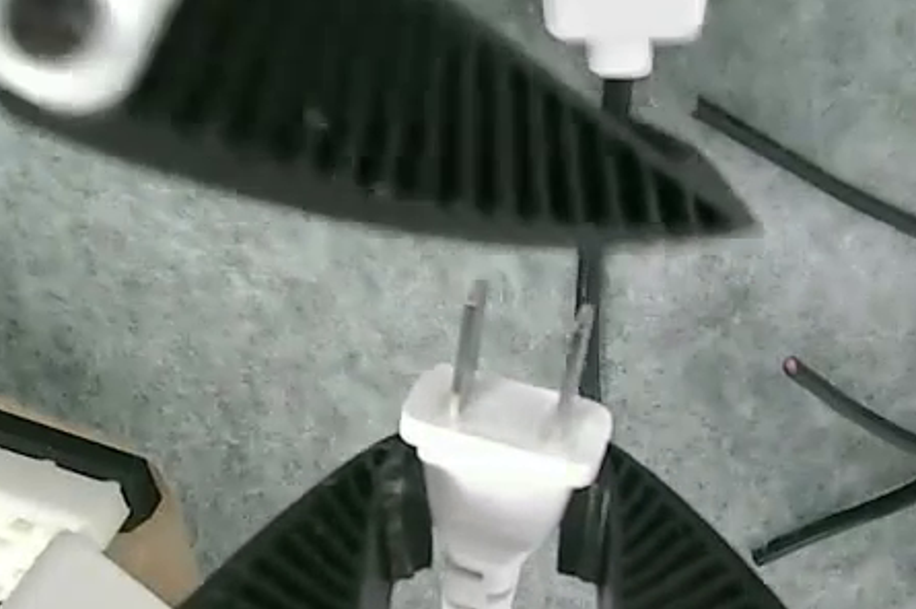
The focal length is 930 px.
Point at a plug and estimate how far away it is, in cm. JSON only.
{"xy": [507, 445], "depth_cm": 11.2}
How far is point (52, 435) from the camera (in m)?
0.223
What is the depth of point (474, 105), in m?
0.073
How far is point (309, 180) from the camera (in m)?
0.067
